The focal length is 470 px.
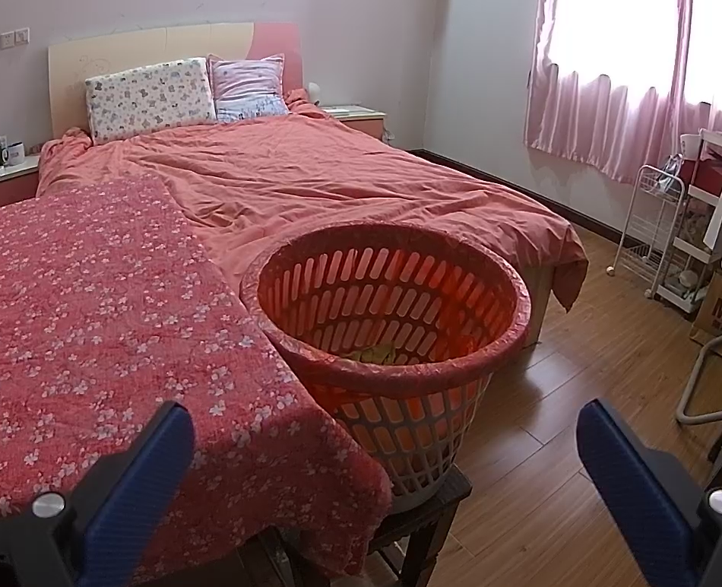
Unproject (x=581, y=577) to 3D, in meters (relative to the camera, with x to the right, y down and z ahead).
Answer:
(0.484, 0.647, 0.825)

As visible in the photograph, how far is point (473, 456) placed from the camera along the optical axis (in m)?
1.156

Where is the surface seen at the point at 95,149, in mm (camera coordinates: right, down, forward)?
(-1260, -661, 1871)

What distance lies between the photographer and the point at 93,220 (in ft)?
1.740

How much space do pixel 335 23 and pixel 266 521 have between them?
307.1 centimetres

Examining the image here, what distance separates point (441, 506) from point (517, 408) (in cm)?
84.9

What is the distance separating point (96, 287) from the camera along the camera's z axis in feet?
1.288

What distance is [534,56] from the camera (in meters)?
2.408

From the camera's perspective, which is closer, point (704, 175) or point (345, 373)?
point (345, 373)

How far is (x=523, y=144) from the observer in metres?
2.758

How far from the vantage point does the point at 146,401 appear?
0.277 meters

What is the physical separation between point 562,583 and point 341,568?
761 mm

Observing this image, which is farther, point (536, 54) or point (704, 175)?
point (536, 54)

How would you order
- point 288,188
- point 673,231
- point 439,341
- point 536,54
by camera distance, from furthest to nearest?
1. point 536,54
2. point 673,231
3. point 288,188
4. point 439,341

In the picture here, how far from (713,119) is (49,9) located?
3398 mm

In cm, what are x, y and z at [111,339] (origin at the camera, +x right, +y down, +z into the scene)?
(-19.6, 3.7, 32.9)

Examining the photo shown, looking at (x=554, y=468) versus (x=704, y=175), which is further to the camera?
(x=704, y=175)

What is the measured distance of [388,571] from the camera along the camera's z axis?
88.1 centimetres

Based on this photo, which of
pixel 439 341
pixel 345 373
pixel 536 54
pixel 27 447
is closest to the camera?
pixel 27 447

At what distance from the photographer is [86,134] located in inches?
79.49

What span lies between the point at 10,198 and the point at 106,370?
2.170 m

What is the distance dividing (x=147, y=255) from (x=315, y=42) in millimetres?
2728

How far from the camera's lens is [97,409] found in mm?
267
